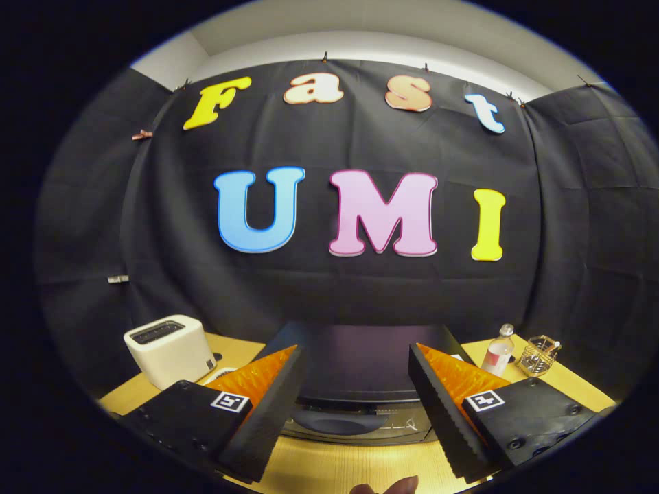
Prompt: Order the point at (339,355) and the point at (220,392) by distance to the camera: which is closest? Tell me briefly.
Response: The point at (220,392) sits closer.

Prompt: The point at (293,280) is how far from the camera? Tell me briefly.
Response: The depth is 751 millimeters.

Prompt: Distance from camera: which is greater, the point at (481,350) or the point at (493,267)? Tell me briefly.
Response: Farther: the point at (493,267)

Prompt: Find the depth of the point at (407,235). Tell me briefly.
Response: Depth: 725 millimeters.

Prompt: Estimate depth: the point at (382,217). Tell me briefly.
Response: Roughly 727 millimeters.

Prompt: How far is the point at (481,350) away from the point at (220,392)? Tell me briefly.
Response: I'd say 765 millimeters.

